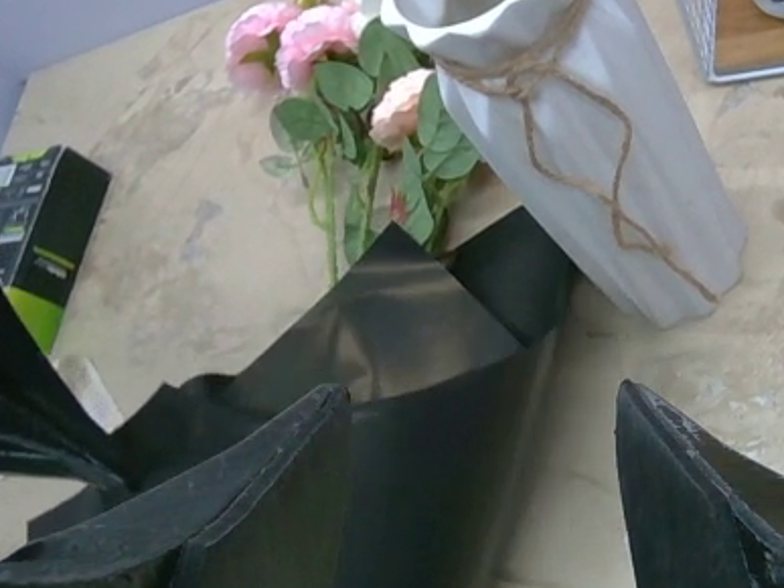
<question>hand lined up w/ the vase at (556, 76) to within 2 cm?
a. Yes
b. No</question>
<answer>b</answer>
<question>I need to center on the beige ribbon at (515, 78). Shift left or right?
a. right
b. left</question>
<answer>a</answer>
